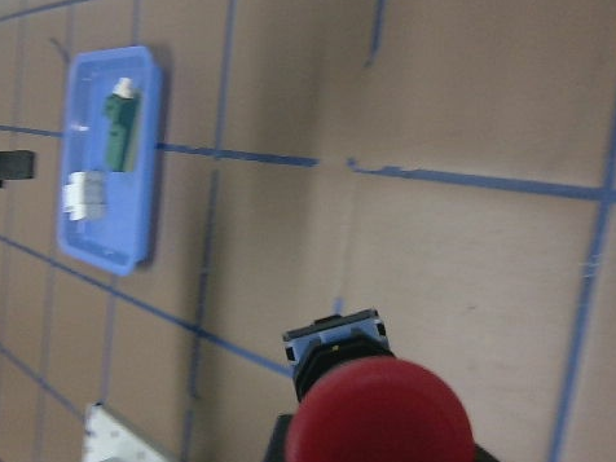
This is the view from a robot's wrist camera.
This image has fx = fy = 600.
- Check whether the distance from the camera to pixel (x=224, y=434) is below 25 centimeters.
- no
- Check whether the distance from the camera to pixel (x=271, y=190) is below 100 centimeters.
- yes
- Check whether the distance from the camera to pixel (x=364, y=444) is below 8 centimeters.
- no
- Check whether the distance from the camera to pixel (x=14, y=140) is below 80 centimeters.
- no
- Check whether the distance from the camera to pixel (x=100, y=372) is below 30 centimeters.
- no
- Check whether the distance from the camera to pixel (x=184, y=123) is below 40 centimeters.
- no
